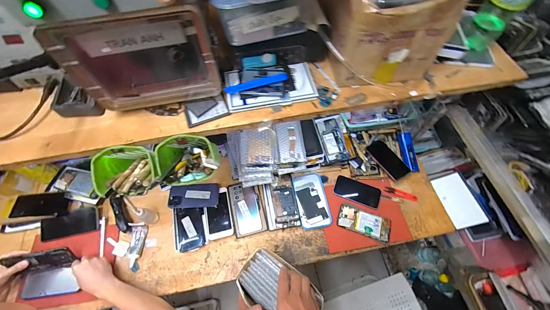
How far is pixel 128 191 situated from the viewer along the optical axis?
431mm

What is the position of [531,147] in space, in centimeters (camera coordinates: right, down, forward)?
(58.7, -1.8, 54.1)

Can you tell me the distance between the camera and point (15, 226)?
2.497 feet

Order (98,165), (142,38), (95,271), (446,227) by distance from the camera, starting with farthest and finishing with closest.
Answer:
1. (446,227)
2. (95,271)
3. (98,165)
4. (142,38)

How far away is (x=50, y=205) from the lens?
793mm

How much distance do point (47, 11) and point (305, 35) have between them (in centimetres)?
36.2

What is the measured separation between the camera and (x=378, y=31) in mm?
359

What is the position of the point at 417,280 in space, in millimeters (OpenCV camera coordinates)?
(729, 640, 1203)

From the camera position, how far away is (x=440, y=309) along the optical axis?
3.660 feet

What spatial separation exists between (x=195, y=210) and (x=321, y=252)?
0.412 meters

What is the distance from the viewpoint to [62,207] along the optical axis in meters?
0.779

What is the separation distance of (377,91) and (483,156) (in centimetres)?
38.8

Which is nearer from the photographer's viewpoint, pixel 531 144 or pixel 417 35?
pixel 417 35

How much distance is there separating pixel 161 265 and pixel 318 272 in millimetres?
957

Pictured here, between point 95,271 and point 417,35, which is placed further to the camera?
point 95,271

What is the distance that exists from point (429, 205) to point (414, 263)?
2.260 feet

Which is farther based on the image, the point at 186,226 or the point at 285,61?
the point at 186,226

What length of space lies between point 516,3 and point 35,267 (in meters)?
1.293

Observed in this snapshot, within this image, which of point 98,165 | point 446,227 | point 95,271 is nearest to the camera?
point 98,165

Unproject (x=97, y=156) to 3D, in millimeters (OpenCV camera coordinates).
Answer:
(-327, 3, 435)

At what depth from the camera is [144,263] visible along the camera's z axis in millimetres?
698

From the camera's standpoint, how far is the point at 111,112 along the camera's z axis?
45.4 cm

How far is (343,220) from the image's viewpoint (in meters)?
0.728
